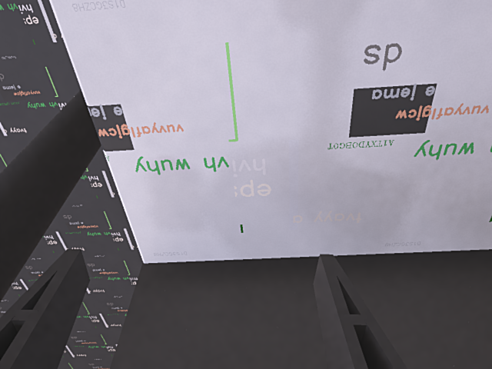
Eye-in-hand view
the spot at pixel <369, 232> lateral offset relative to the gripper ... Right 10 centimeters.
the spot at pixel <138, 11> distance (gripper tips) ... 12 centimeters.
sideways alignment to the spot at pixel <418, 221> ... Right 13 centimeters.
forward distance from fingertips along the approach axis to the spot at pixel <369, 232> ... 9 centimeters.
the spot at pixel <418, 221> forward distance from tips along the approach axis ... 9 centimeters.
